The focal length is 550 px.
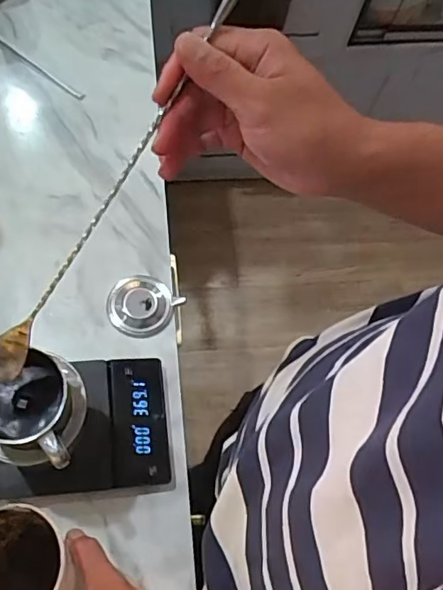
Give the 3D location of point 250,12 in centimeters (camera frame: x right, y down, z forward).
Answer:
(5.4, -56.5, 113.7)

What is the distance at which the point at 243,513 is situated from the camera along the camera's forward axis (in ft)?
1.172

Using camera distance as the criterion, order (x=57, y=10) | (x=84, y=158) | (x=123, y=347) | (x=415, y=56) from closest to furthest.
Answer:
(x=123, y=347)
(x=84, y=158)
(x=57, y=10)
(x=415, y=56)

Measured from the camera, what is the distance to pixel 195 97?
34.3 centimetres

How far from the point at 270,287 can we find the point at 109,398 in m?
1.069

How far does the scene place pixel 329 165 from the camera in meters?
0.341

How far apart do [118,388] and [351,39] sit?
103.9cm

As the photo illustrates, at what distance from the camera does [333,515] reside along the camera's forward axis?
0.278m

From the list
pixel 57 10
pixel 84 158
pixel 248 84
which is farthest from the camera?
pixel 57 10

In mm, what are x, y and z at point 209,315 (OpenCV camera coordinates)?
(-35, 57, 1519)

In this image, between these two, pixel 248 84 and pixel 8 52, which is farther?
pixel 8 52

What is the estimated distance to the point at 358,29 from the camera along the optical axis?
4.083 ft

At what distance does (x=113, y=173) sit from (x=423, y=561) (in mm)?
568

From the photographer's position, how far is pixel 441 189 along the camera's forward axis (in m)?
0.364

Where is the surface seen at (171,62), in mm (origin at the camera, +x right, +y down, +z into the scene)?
(-30, -136, 327)

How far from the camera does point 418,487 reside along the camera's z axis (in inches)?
9.43

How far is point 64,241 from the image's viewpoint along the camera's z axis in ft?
2.070

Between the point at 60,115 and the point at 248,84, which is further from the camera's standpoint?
the point at 60,115

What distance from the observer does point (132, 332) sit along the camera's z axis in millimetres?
605

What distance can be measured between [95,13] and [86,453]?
0.614 metres

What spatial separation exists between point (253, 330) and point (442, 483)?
1297mm

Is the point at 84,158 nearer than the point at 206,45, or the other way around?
the point at 206,45

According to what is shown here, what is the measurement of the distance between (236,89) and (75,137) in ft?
1.425
